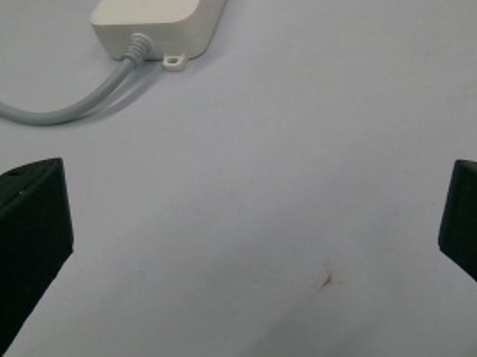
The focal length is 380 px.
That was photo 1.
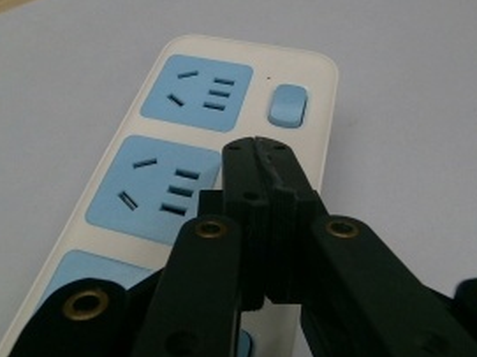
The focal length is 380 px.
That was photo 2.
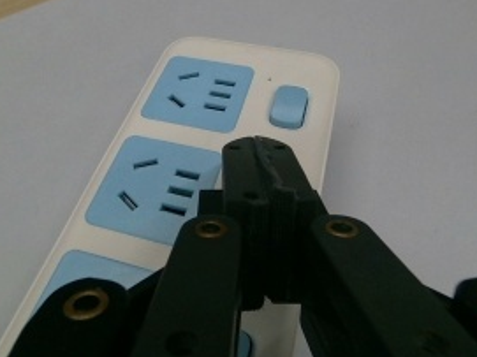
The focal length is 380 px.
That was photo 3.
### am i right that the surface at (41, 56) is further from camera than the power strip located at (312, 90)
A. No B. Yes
B.

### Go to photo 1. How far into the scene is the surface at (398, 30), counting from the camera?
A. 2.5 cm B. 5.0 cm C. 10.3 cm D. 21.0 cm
D.

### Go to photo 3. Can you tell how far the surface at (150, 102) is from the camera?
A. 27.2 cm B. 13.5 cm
B.

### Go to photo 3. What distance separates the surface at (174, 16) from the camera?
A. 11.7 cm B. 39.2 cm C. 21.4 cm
C.

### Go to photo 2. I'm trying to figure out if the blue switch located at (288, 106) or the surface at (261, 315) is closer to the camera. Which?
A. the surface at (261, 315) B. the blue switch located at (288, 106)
A.

